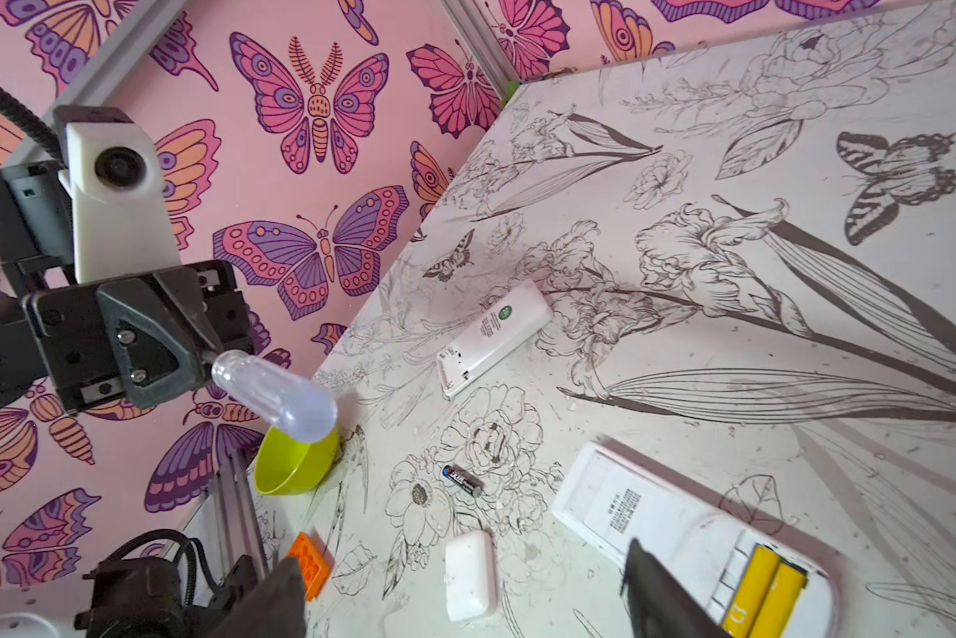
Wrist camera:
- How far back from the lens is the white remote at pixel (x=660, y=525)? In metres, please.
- 0.252 metres
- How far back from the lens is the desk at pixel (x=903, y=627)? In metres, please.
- 0.188 metres
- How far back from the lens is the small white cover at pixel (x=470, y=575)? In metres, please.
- 0.315 metres
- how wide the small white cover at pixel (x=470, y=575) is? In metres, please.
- 0.041 metres
